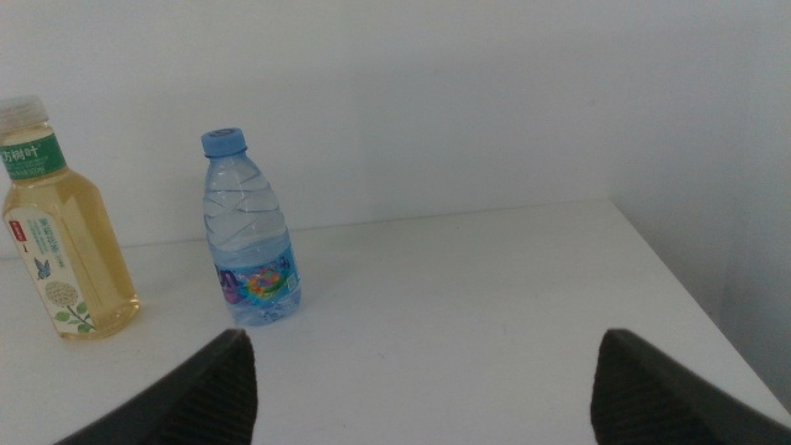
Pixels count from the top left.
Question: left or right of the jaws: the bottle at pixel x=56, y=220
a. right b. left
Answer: b

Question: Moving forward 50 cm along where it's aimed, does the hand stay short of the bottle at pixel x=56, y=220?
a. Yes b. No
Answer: b

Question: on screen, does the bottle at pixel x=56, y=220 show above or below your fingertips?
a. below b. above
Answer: b

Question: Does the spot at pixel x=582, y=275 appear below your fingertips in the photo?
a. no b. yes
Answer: a

